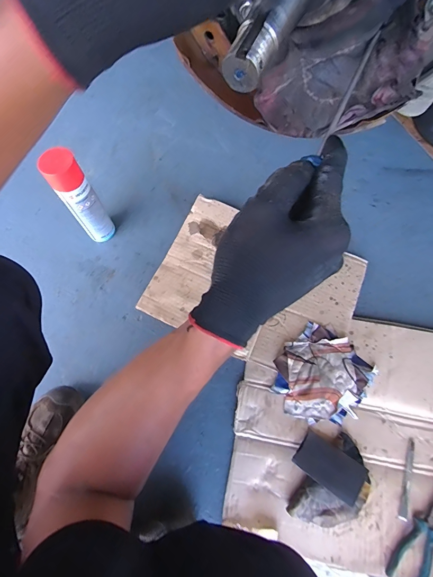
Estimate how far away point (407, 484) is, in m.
0.574
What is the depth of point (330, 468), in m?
0.562
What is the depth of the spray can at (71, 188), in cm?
66.3
